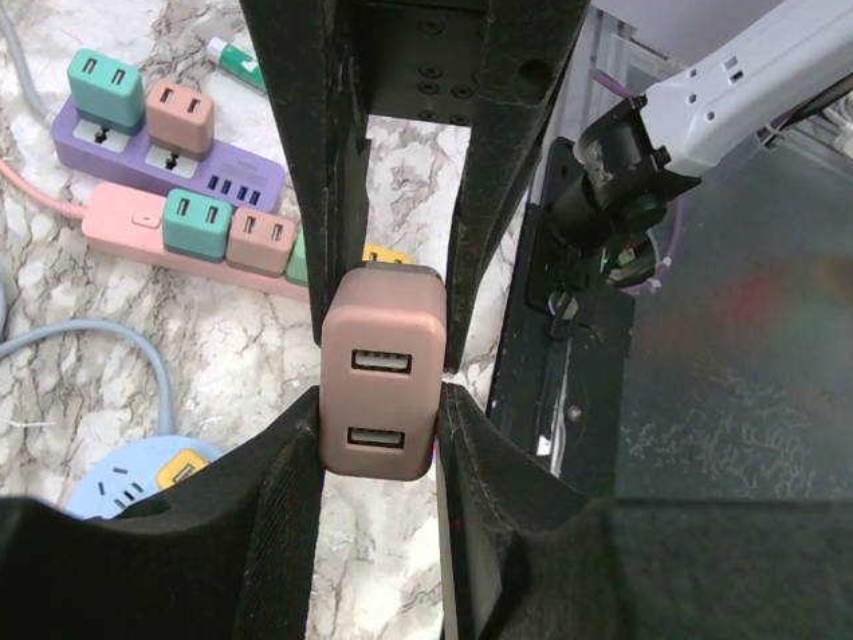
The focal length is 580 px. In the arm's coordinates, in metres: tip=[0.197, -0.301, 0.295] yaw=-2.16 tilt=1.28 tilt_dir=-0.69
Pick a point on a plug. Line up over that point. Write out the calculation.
Plug: at (382, 325)
Going straight down, the gripper lands at: (382, 397)
Error right in the image ≈ -0.010 m
Error up in the image ≈ 0.006 m
Image right, in the arm's axes = (cos(yaw), sin(yaw)) = (cos(-2.16), sin(-2.16)) = (-0.556, -0.831)
Image up, in the arm's axes = (-sin(yaw), cos(yaw)) = (0.831, -0.556)
Move = error right × image right + error up × image up = -0.010 × (-0.556, -0.831) + 0.006 × (0.831, -0.556) = (0.011, 0.005) m
Goal = tip + move = (0.197, -0.301) + (0.011, 0.005) = (0.208, -0.296) m
Length of the move = √(0.011² + 0.005²) = 0.012 m
Lined up already (within 0.02 m)? 0.012 < 0.02, so yes
